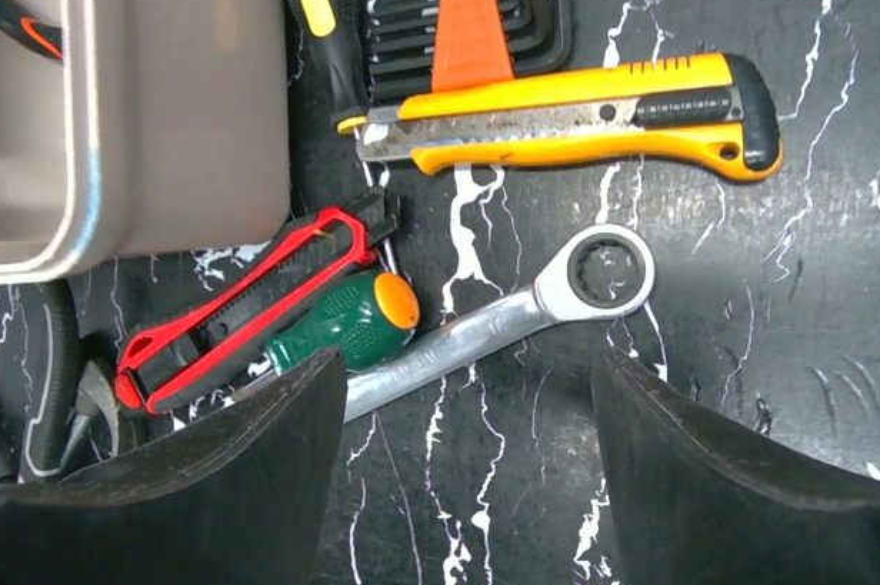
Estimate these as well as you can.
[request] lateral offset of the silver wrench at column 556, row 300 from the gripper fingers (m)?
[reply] 0.030 meters right
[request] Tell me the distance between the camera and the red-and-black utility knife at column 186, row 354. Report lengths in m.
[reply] About 0.256 meters
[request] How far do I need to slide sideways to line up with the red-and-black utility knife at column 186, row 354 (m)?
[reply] 0.117 meters left
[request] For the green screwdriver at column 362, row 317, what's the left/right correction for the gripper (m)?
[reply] 0.036 meters left
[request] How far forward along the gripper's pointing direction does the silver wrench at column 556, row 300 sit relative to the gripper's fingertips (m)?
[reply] About 0.050 meters
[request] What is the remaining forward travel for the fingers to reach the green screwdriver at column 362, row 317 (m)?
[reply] About 0.047 meters
